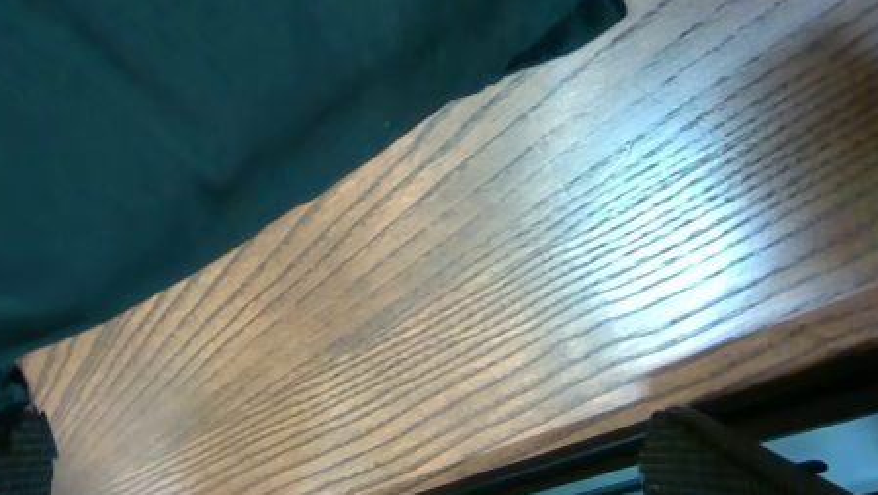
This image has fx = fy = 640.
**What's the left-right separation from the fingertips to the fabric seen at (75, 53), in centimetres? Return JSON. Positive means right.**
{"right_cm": -11}

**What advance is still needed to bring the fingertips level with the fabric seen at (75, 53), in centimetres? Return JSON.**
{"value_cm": 18}

